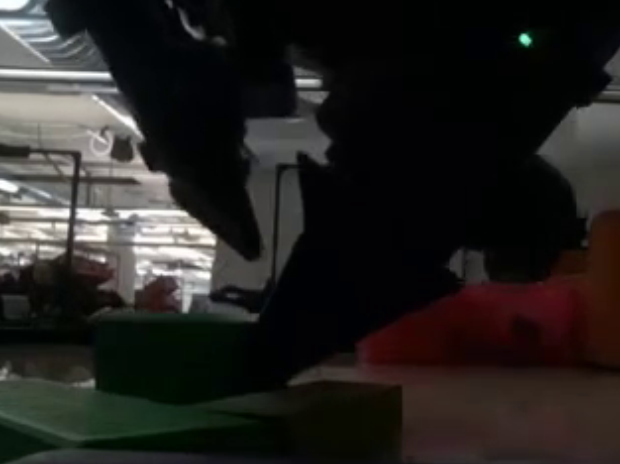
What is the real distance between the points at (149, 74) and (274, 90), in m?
0.108
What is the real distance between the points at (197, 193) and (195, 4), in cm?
14.2
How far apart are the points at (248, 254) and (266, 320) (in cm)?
24.0
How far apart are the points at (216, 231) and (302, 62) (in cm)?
23.3
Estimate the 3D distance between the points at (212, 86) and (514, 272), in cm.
34.0
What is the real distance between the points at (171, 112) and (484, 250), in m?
0.336
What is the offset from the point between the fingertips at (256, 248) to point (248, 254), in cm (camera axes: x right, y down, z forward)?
-0.8, 0.4, 1.2
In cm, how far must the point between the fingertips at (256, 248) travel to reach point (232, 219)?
2.9
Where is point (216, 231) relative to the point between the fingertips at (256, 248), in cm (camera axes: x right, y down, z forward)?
-3.0, -1.2, 1.5
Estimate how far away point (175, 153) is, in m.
0.385
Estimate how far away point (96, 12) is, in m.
0.423
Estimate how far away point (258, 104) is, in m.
0.450
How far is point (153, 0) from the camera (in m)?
0.430
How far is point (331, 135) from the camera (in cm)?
12.1
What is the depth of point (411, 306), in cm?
19.2
